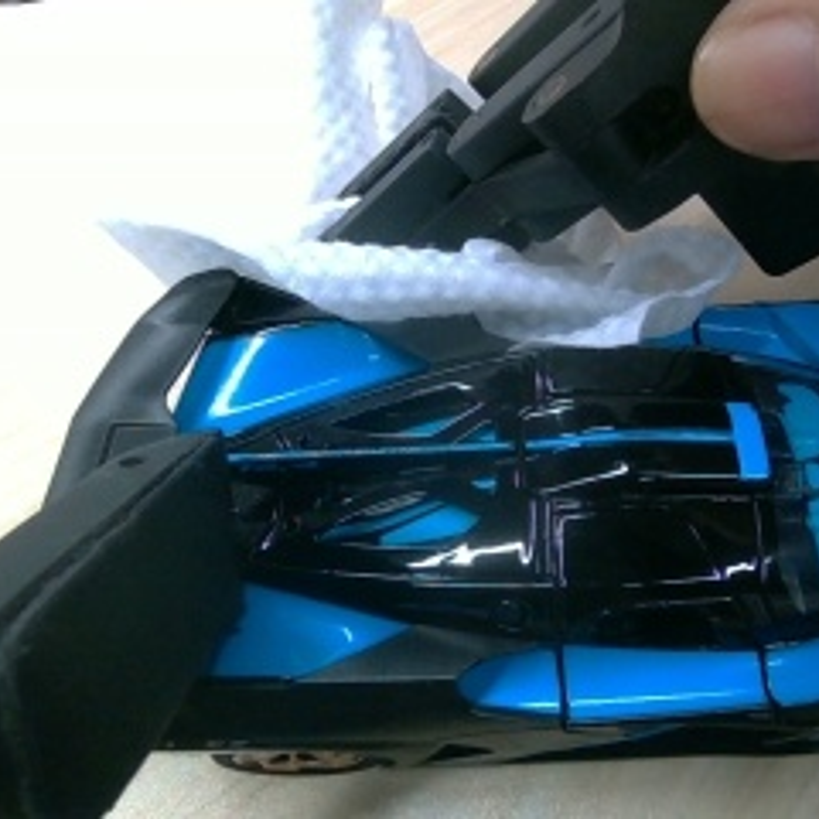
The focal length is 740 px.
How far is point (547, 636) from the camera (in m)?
0.08
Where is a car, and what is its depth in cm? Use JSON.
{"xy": [595, 554], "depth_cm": 8.5}
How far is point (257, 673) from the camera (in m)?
0.08
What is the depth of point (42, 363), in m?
0.15
